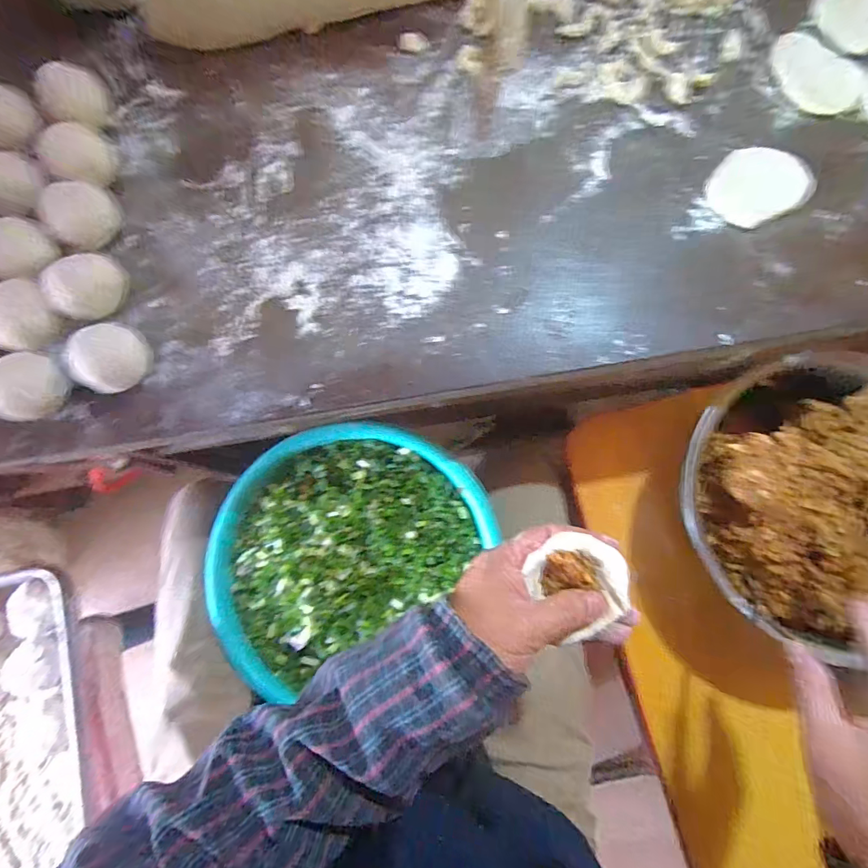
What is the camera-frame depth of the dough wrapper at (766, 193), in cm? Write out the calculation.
Opposite edges: (703, 188), (816, 188)
Real span across the view ≈ 9.6 cm
Span in pixels = 816 - 703 = 113 px
Focal length ≈ 450 px
Depth = focal length * real span / span in pixels = 450 * 9.6 / 113 = 38.2 cm
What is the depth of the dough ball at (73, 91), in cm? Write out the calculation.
Opposite edges: (34, 94), (110, 94)
Real span across the view ≈ 6.3 cm
Span in pixels = 110 - 34 = 76 px
Depth = focal length * real span / span in pixels = 450 * 6.3 / 76 = 37.3 cm
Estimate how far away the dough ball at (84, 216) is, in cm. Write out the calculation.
Opposite edges: (36, 215), (122, 215)
Real span across the view ≈ 6.9 cm
Span in pixels = 122 - 36 = 86 px
Depth = focal length * real span / span in pixels = 450 * 6.9 / 86 = 36.1 cm
